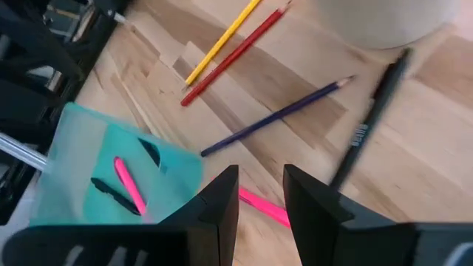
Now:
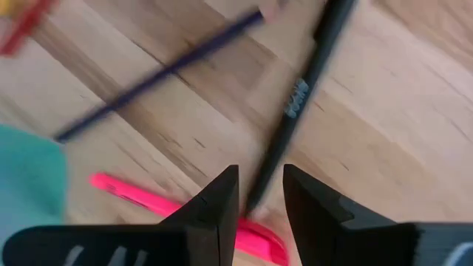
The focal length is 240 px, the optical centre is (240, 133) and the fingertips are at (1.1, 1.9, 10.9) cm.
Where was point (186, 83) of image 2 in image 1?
[287, 124]
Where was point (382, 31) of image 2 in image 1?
[423, 95]
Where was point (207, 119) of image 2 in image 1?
[298, 147]
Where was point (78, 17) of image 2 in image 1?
[228, 86]
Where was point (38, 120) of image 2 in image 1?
[192, 143]
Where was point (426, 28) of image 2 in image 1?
[459, 95]
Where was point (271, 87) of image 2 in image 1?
[343, 129]
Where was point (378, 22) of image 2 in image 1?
[420, 90]
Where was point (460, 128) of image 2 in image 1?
out of view
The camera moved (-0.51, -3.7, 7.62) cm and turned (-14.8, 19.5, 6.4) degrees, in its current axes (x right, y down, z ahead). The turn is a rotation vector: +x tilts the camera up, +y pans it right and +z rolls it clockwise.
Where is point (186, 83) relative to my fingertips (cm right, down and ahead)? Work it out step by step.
In image 1: (287, 124)
Lens distortion: small
Corrected for the turn = (287, 124) rotated by (14.8, -19.5, -6.4) degrees = (199, 59)
Disparity in y = 59 − 83 = -24 px
Pixels from centre = 59 − 133 = -74 px
Depth = (focal length × move down − pixels from centre × move ahead) ÷ disparity = (240 × (-3.7) − (-74) × 7.62) ÷ (-24) = (-888 − (-563.88)) ÷ (-24) = -324.12 ÷ (-24) = 13.5 cm
Right of the camera = (x − centre x) × depth ÷ focal length = (186 − 240) × 13.5 ÷ 240 = -3.0 cm
Down from the camera = (y − centre y) × depth ÷ focal length = (83 − 133) × 13.5 ÷ 240 = -2.8 cm
From the fingertips = (right, down, depth) − fingertips = (-3.0, -2.8, 13.5) − (1.1, 1.9, 10.9) = (-4.1, -4.7, 2.6) cm
Would the fingertips close on that exact spot? no
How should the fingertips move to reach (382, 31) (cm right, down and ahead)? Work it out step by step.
In image 1: (423, 95)
Lens distortion: small
Corrected for the turn = (423, 95) rotated by (14.8, -19.5, -6.4) degrees = (318, 25)
Disparity in x = 318 − 382 = -64 px
Pixels from centre = 318 − 240 = 78 px
Depth = (focal length × move right − pixels from centre × move ahead) ÷ disparity = (240 × (-0.51) − 78 × 7.62) ÷ (-64) = (-122.4 − 594.36) ÷ (-64) = -716.76 ÷ (-64) = 11.2 cm
Right of the camera = (x − centre x) × depth ÷ focal length = (382 − 240) × 11.2 ÷ 240 = 6.6 cm
Down from the camera = (y − centre y) × depth ÷ focal length = (31 − 133) × 11.2 ÷ 240 = -4.8 cm
From the fingertips = (right, down, depth) − fingertips = (6.6, -4.8, 11.2) − (1.1, 1.9, 10.9) = (5.5, -6.7, 0.3) cm
Would the fingertips close on that exact spot? no
